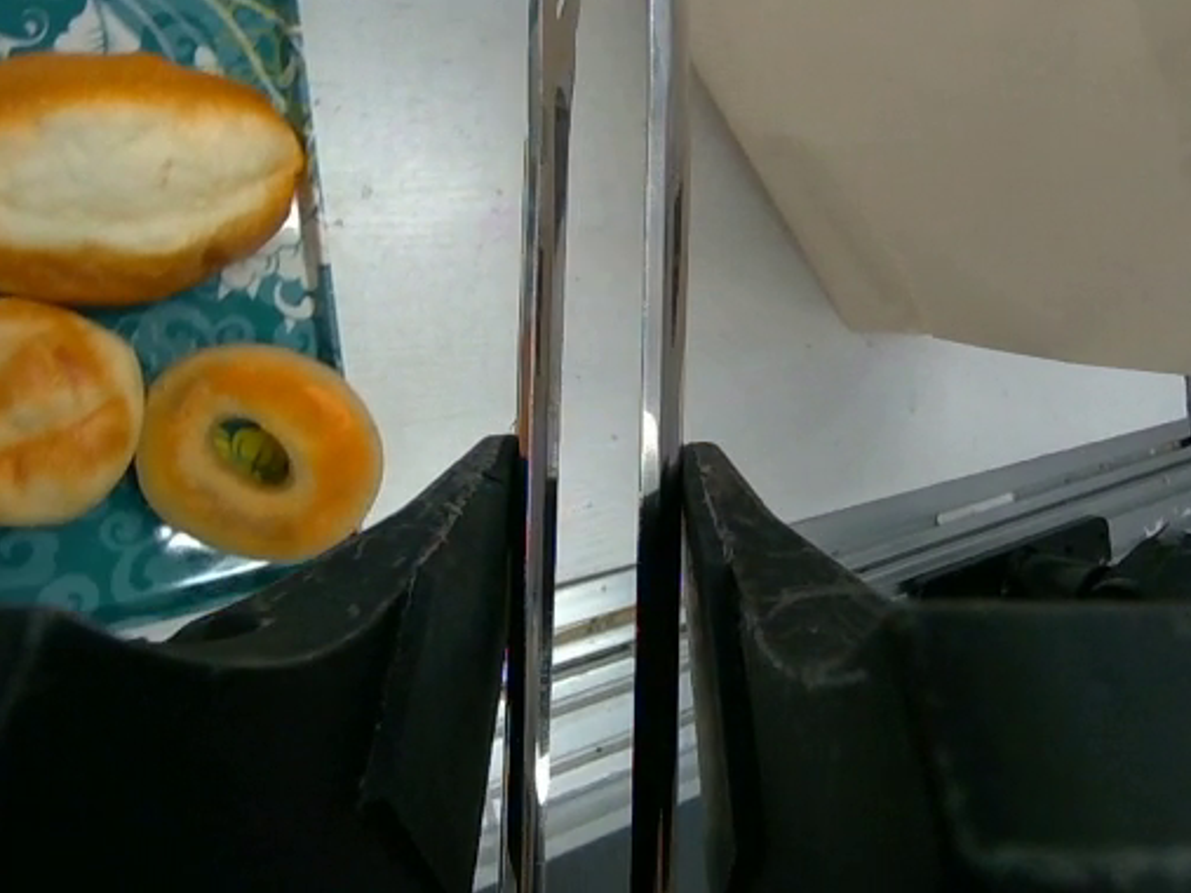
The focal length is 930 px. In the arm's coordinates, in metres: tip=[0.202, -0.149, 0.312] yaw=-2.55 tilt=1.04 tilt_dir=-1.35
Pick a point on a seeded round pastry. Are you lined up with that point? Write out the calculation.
Seeded round pastry: pixel (22, 395)
Where the gripper would land if it went straight down: (291, 427)
Gap right in the picture ≈ -0.090 m
Gap up in the picture ≈ 0.011 m
Picture right, in the arm's axes = (cos(yaw), sin(yaw)) = (cos(-2.55), sin(-2.55)) = (-0.830, -0.558)
Picture up, in the arm's axes = (-sin(yaw), cos(yaw)) = (0.558, -0.830)
Move = gap right × picture right + gap up × picture up = -0.090 × (-0.830, -0.558) + 0.011 × (0.558, -0.830) = (0.081, 0.041) m
Goal = tip + move = (0.202, -0.149) + (0.081, 0.041) = (0.283, -0.108) m
Distance to move = √(0.081² + 0.041²) = 0.091 m
Lined up (within 0.02 m)? 0.091 ≥ 0.02, so no
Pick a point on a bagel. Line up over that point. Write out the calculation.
Bagel: pixel (261, 454)
Where the gripper would land if it went straight down: (291, 427)
Gap right in the picture ≈ -0.009 m
Gap up in the picture ≈ -0.011 m
Picture right, in the arm's axes = (cos(yaw), sin(yaw)) = (cos(-2.55), sin(-2.55)) = (-0.830, -0.558)
Picture up, in the arm's axes = (-sin(yaw), cos(yaw)) = (0.558, -0.830)
Move = gap right × picture right + gap up × picture up = -0.009 × (-0.830, -0.558) + (-0.011) × (0.558, -0.830) = (0.001, 0.014) m
Goal = tip + move = (0.202, -0.149) + (0.001, 0.014) = (0.203, -0.135) m
Distance to move = √(0.001² + 0.014²) = 0.014 m
Already lined up (within 0.02 m)? 0.014 < 0.02, so yes
